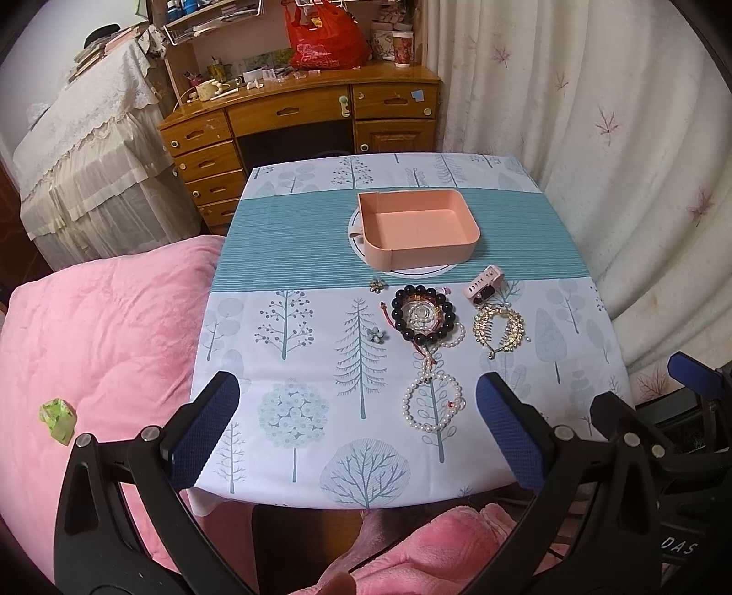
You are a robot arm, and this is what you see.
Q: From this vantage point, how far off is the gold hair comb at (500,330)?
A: Close to 34.4 centimeters.
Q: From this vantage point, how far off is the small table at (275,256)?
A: Close to 43.9 centimeters.
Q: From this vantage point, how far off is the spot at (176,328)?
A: Close to 52.9 centimeters.
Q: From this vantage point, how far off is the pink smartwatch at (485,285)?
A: Close to 33.2 centimeters.
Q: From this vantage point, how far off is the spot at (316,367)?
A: Close to 33.5 centimeters.
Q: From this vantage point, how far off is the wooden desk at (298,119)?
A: Close to 96.9 centimeters.
